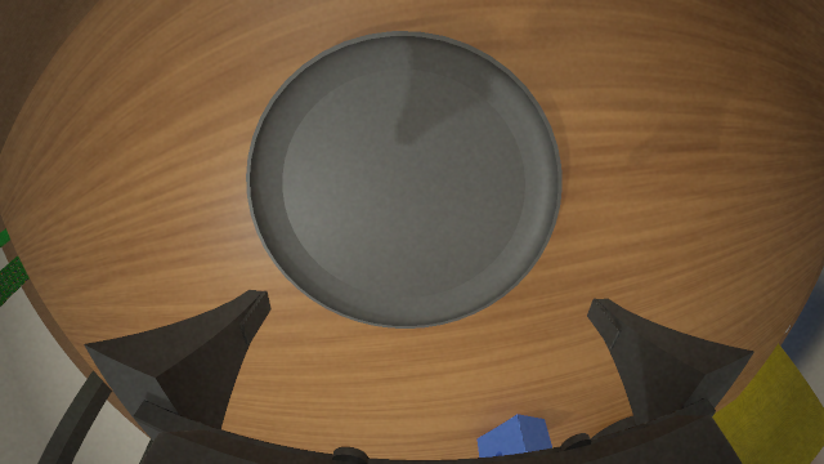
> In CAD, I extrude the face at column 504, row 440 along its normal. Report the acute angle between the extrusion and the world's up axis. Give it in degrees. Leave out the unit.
90
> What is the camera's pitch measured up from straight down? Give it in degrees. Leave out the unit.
28
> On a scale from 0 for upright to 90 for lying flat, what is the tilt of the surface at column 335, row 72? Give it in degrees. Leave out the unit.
67
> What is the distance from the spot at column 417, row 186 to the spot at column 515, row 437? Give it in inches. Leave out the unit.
10.7
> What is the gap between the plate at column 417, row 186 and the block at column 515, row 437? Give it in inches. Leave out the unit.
7.2
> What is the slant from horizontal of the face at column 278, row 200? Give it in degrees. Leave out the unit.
17
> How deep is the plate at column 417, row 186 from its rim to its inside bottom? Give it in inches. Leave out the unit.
0.4
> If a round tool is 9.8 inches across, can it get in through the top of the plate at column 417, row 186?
No
